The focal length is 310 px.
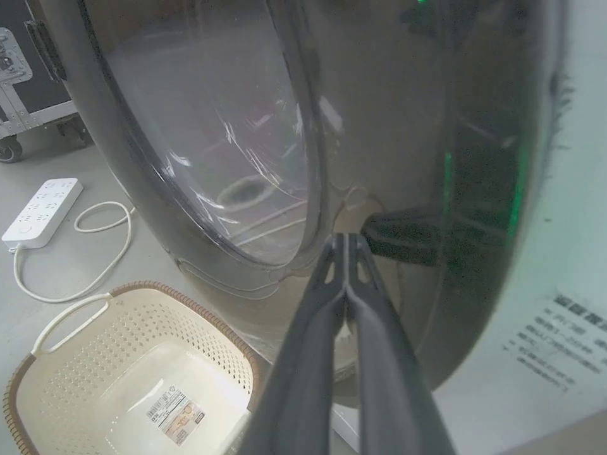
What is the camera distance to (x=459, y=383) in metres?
0.164

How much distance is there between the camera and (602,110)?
6.6cm

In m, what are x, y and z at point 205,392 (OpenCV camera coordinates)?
(-0.166, 0.282, 0.543)

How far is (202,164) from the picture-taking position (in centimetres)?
35.6

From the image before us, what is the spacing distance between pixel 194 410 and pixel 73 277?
17.29 inches

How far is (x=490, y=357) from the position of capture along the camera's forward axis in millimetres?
136

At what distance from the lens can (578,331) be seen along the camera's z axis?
0.098 m

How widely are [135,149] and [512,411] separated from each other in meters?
0.415

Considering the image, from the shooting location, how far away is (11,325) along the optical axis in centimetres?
65.5

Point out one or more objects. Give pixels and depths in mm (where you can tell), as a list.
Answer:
- washing machine door (492, 190)
- cream perforated basket (126, 293): 520 mm

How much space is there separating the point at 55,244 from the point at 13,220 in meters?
0.189

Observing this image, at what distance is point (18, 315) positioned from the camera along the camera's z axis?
0.672 m

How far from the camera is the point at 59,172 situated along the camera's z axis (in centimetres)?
103.1

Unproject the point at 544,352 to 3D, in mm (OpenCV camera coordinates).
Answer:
(97, 51, 113)

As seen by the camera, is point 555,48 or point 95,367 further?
point 95,367

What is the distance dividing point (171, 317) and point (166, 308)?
1.02 inches

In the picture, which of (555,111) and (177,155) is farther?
(177,155)
